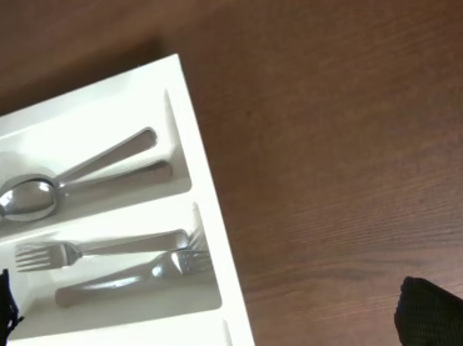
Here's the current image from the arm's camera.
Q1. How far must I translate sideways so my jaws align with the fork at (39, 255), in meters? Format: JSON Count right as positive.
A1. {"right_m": -0.176}

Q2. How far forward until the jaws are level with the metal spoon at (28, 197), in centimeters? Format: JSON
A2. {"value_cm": 29.0}

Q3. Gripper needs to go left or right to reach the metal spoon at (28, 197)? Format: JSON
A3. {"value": "left"}

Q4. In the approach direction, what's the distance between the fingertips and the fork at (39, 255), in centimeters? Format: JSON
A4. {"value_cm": 27.3}

